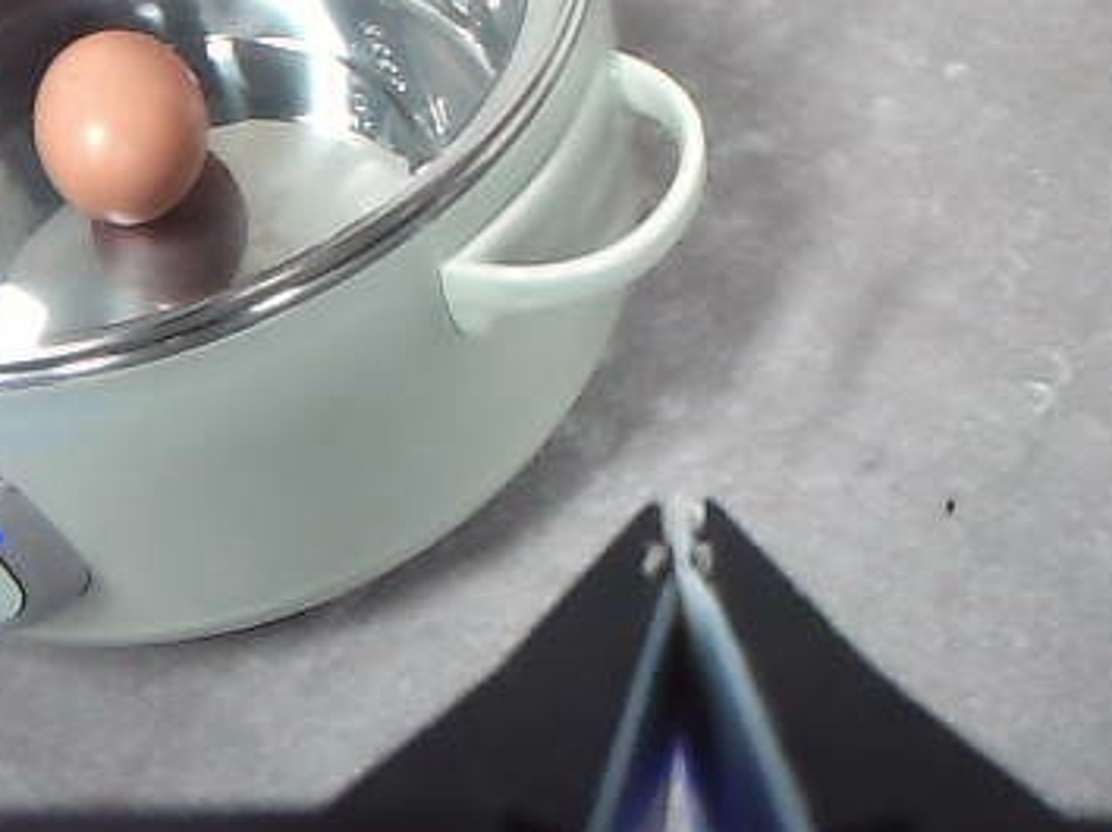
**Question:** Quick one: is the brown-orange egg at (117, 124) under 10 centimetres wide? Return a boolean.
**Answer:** true

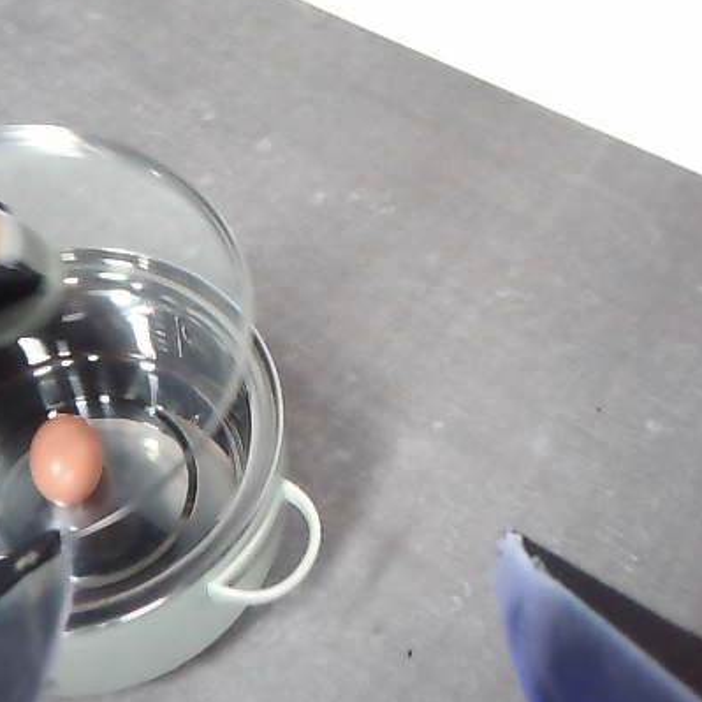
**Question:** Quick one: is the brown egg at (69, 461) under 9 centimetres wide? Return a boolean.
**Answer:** true

